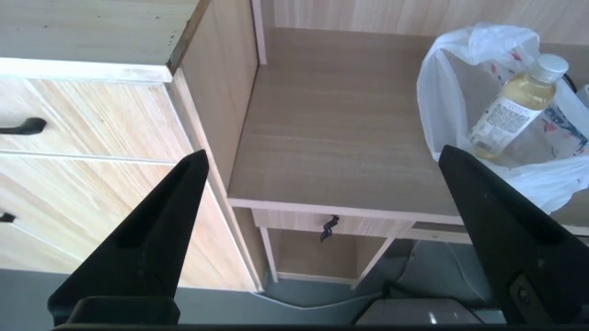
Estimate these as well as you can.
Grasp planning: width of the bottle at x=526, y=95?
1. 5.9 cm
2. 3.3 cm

1. 5.9 cm

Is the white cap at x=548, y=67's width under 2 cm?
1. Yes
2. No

2. No

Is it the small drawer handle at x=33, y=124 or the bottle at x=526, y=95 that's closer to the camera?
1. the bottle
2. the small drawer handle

2. the small drawer handle

